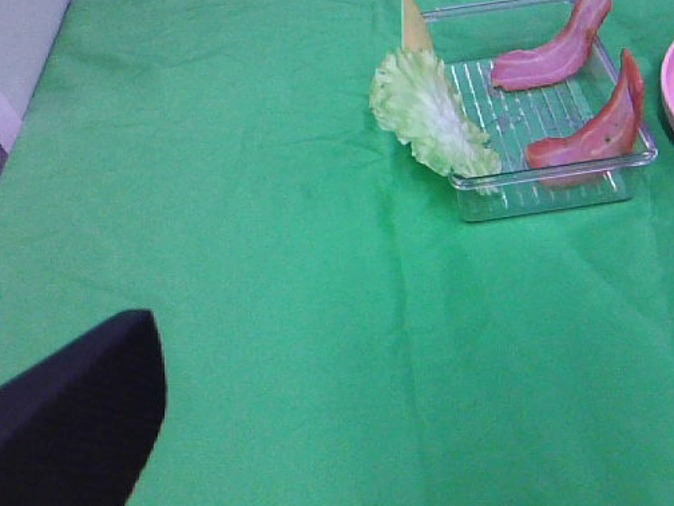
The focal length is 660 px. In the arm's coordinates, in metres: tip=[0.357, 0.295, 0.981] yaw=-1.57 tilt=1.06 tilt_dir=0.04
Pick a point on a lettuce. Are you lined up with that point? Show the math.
Lettuce: pixel (415, 103)
Spot straight below the gripper: below the image
Error right in the image ≈ -0.010 m
Error up in the image ≈ 0.264 m
Image right, in the arm's axes = (cos(yaw), sin(yaw)) = (cos(-1.57), sin(-1.57)) = (0.001, -1.000)
Image up, in the arm's axes = (-sin(yaw), cos(yaw)) = (1.000, 0.001)
Move = error right × image right + error up × image up = -0.010 × (0.001, -1.000) + 0.264 × (1.000, 0.001) = (0.264, 0.010) m
Target = tip + move = (0.357, 0.295) + (0.264, 0.010) = (0.621, 0.305) m
Distance to move = √(0.264² + 0.010²) = 0.264 m
Lined up (within 0.02 m)? 0.264 ≥ 0.02, so no
